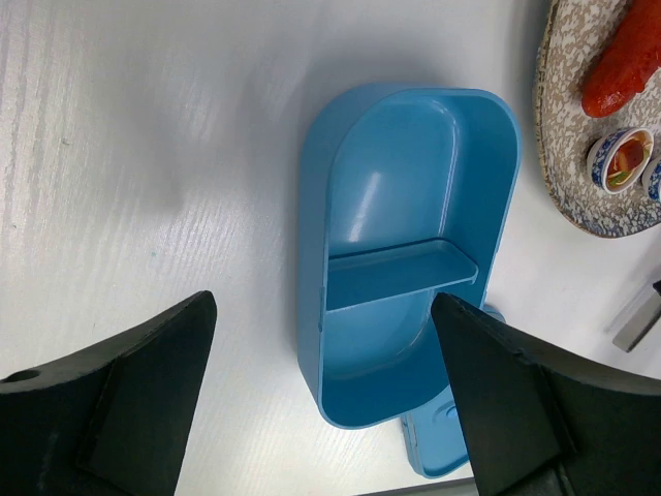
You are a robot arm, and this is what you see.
How much farther into the scene does the lunch box at x=413, y=249 lie than the point at x=206, y=297 (mm)? Roughly is fine. Reply in plain English.

by 96 mm

I need to know if the inner divider at x=403, y=273 is closer than 470 mm to the camera. Answer yes or no.

Yes.

please estimate depth for the point at x=216, y=396
(in mm) Roughly is fine. Reply in plain English.

Roughly 237 mm.

Tell me which of the point at x=84, y=395 and the point at x=506, y=380 is more distant from the lens. Reply in plain English.

It would be the point at x=506, y=380.

the depth at the point at x=641, y=289 (mm)? Roughly is fine. Reply in plain English.

About 401 mm.

The point at x=250, y=75 is how far from the camera (mm)? Roughly is fine. Reply in plain English.

I'd say 166 mm.

